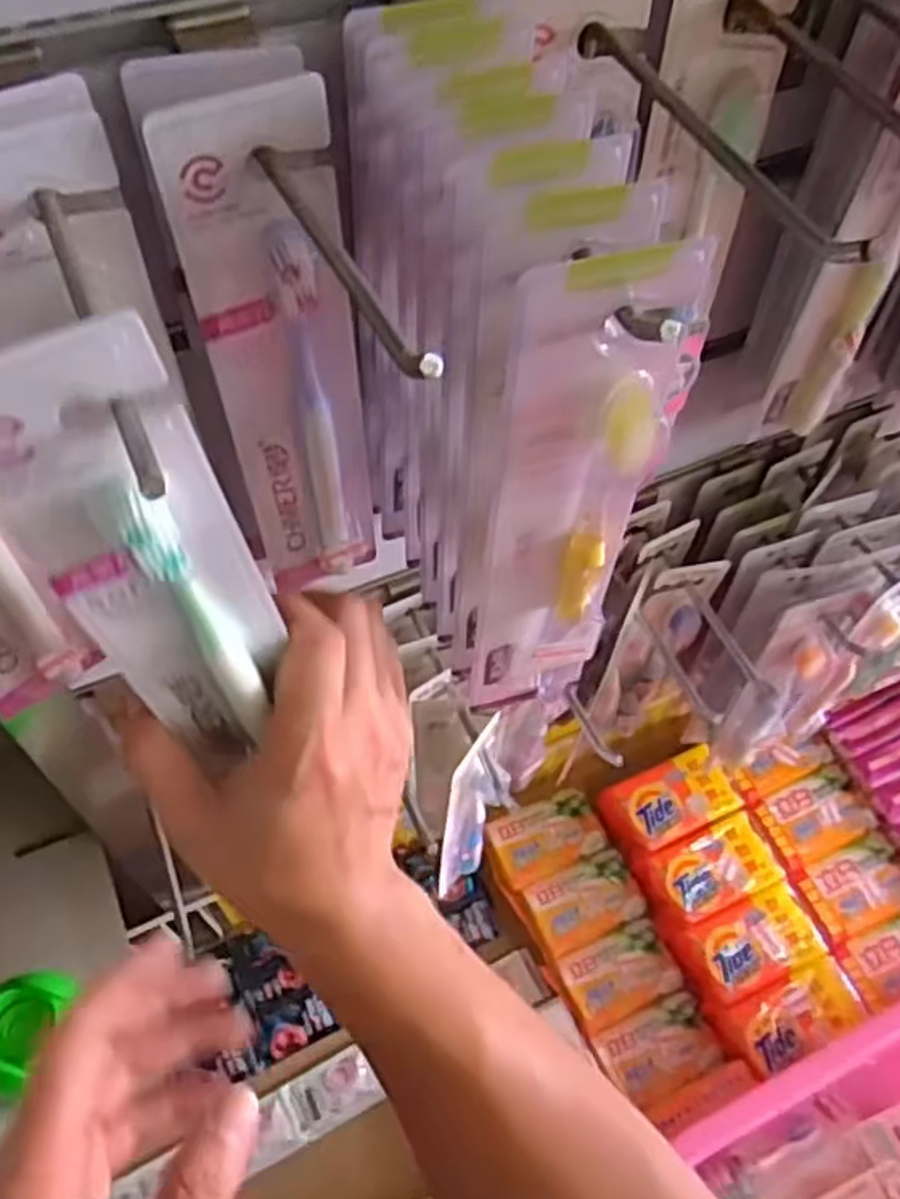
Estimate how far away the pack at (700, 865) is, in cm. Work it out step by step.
Edges: (647, 899), (768, 843)
Real size ≈ 12.1 cm
Apparent size = sqrt((768 - 647)^2 + (899 - 843)^2) = 133 px
Focal length ≈ 920 px
Depth = focal length * real size / apparent size = 920 * 12.1 / 133 = 83.7 cm
